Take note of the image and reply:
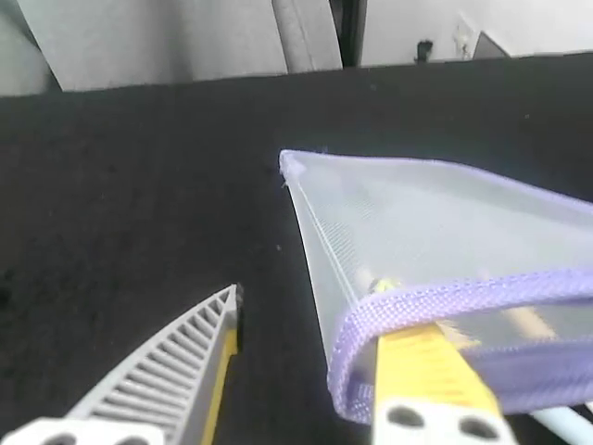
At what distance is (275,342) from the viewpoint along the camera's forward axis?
25.0 cm

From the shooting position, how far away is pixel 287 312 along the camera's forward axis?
262 mm

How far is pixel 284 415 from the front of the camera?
21.8 centimetres

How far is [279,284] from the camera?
0.278m

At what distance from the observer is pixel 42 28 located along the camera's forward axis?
0.484m

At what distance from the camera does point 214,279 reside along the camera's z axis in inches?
11.16

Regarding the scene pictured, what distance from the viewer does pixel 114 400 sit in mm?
83

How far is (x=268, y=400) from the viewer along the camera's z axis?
0.742ft

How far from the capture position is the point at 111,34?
49.2cm
